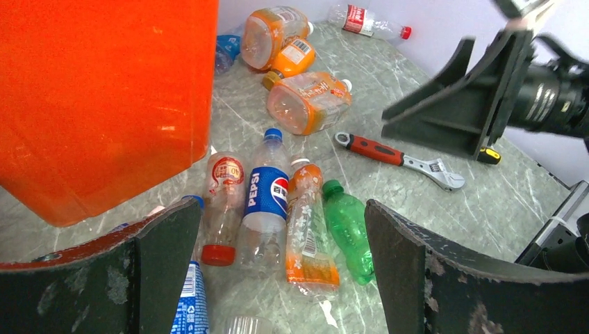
Would the Pepsi bottle seen at [262, 229] have to shift left in the image to move horizontally toward the screwdriver seen at [490, 156]? Format: JSON
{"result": "no"}
Sorting the Pepsi bottle seen at [262, 229] and the screwdriver seen at [490, 156] by pixel x in ascending order, which comes first, the screwdriver seen at [490, 156] or the Pepsi bottle seen at [262, 229]? Format: JSON
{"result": "the Pepsi bottle"}
A curtain is lowered over the photo from its top edge. Which of the screwdriver seen at [490, 156] or the Pepsi bottle seen at [262, 229] gets covered first? Format: JSON
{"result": "the screwdriver"}
If the two objects were slid sideways until they lined up along the camera's line of sight, which would block the other from view, the Pepsi bottle seen at [262, 229] or the screwdriver seen at [490, 156]? Format: JSON
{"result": "the Pepsi bottle"}
For which would a laser rangefinder at the camera measure a longer light flight time: the screwdriver seen at [490, 156] or the Pepsi bottle seen at [262, 229]? Format: JSON
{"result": "the screwdriver"}
